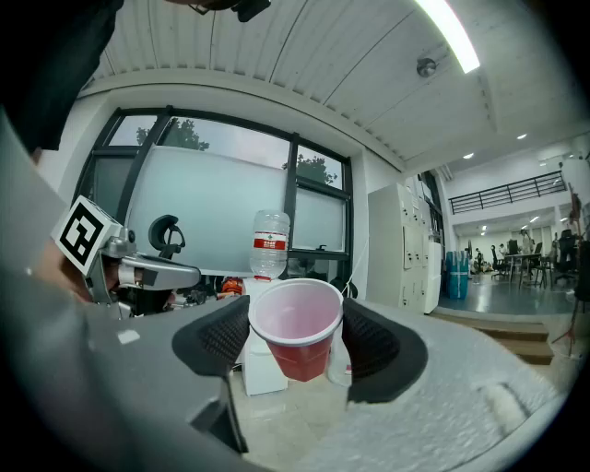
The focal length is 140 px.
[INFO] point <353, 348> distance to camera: 2.8 in.
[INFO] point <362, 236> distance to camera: 61.3 in.
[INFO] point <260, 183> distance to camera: 55.2 in.
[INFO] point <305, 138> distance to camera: 64.7 in.
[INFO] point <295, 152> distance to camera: 59.7 in.
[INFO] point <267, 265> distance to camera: 31.3 in.
